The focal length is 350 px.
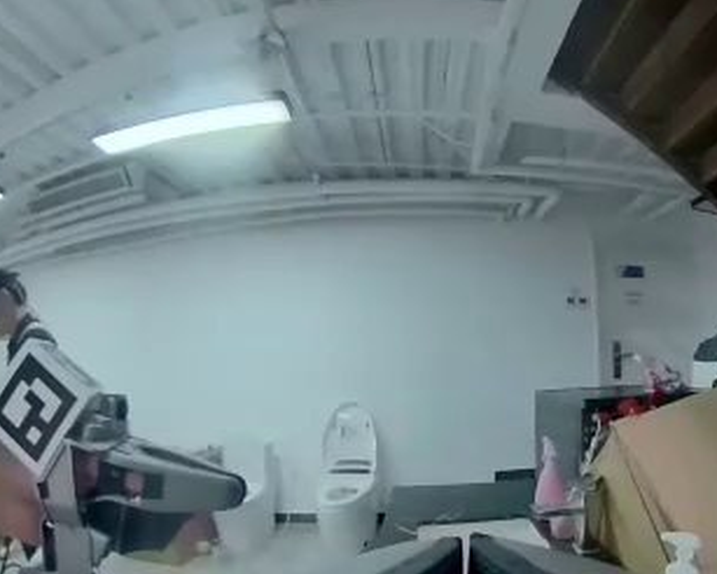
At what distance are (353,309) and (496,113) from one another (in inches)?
67.63

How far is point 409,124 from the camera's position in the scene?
240.5cm

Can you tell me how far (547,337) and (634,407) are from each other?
74.42 inches

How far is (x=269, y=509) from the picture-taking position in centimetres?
237.0

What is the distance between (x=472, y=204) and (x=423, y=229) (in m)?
0.448

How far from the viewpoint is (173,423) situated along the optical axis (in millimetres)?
2865

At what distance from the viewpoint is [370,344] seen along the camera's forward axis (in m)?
2.741

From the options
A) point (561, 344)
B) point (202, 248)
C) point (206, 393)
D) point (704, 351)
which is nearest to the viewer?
point (704, 351)

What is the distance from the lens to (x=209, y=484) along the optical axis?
0.218 meters

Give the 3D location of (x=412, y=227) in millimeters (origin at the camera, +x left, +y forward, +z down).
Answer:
(-423, 2902, -493)

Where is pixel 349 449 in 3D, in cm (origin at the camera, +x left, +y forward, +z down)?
(11.4, 247.3, 118.4)

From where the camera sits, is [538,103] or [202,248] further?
[202,248]

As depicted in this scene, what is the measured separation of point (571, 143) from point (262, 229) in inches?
98.09

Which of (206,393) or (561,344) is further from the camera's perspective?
(206,393)

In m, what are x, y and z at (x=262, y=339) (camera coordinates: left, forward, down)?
(0.775, 2.895, 0.403)

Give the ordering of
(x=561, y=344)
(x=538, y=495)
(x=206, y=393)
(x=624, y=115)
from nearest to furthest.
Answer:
(x=538, y=495)
(x=624, y=115)
(x=561, y=344)
(x=206, y=393)

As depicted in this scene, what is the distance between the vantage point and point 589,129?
1793 mm

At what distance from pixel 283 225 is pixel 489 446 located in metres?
2.475

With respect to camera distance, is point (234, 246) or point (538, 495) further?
point (234, 246)

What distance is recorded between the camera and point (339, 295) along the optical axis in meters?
2.871

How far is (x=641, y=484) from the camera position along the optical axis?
0.365m

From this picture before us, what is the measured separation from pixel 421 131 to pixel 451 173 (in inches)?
19.80

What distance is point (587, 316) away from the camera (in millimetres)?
2497
